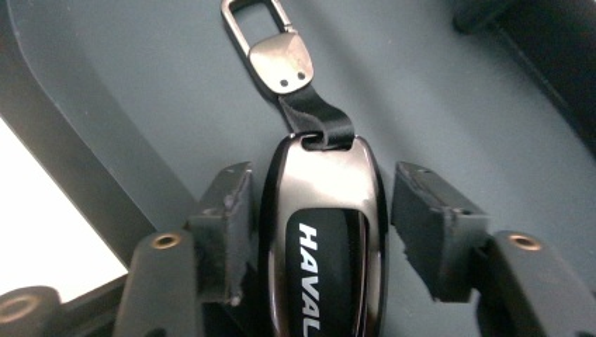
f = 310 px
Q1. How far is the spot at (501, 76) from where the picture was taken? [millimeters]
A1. 121 millimeters

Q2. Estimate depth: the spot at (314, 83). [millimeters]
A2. 116 millimeters

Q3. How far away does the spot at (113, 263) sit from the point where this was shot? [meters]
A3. 0.105 meters

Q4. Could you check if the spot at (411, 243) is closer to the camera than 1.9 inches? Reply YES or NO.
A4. NO

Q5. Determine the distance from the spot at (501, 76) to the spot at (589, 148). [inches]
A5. 1.8 inches

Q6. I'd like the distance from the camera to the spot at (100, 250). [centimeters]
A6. 10.5 centimeters

